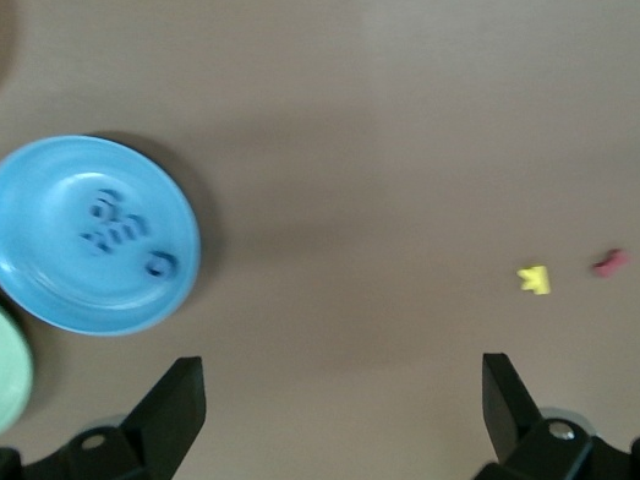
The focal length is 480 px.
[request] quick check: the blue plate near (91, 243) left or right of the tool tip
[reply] left
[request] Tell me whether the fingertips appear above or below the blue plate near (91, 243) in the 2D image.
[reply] below
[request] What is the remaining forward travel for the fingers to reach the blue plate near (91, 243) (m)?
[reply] 0.293 m
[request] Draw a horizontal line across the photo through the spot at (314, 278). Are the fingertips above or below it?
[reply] below
